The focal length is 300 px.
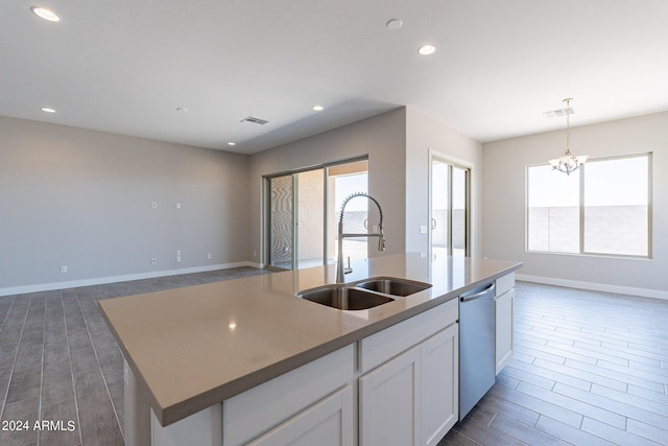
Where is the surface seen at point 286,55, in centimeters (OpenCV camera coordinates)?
(-48, -168, 297)

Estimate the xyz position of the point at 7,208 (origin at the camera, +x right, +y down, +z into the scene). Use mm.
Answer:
(-5230, -234, 4754)

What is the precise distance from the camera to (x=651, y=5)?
2.27 meters

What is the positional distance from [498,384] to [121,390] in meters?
2.83

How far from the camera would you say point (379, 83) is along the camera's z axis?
11.7 feet

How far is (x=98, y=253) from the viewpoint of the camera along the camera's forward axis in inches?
218

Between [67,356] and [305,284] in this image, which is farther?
[67,356]

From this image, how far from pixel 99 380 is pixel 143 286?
339cm

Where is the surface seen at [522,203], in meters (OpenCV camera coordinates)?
(3.75, -0.39, 5.90)

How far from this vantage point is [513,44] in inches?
108

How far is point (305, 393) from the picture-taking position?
876mm

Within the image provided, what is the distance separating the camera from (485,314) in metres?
1.92

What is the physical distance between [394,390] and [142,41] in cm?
343

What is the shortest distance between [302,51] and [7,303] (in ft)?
18.0

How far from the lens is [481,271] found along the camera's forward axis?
205 centimetres

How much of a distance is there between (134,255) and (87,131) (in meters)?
2.44

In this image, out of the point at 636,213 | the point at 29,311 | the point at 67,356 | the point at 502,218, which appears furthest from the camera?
the point at 502,218

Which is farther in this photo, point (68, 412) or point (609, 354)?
point (609, 354)

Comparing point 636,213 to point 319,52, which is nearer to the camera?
point 319,52

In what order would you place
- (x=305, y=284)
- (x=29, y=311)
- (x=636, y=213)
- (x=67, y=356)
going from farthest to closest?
(x=636, y=213) > (x=29, y=311) > (x=67, y=356) > (x=305, y=284)

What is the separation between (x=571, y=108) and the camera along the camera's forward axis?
14.2ft

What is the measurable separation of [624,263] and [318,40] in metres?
5.78

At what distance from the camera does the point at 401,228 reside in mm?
4363
